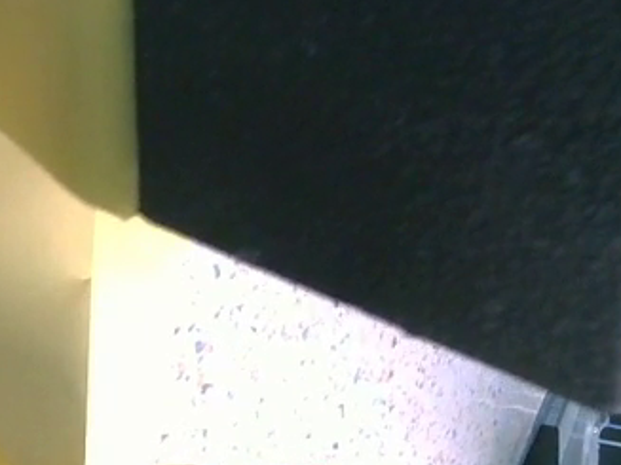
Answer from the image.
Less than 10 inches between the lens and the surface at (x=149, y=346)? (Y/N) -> Y.
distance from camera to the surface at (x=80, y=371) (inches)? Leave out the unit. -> 4.7
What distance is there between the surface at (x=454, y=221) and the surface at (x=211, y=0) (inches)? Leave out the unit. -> 0.8
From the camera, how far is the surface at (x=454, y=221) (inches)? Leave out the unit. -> 1.7
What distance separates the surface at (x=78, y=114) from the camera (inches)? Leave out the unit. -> 1.9
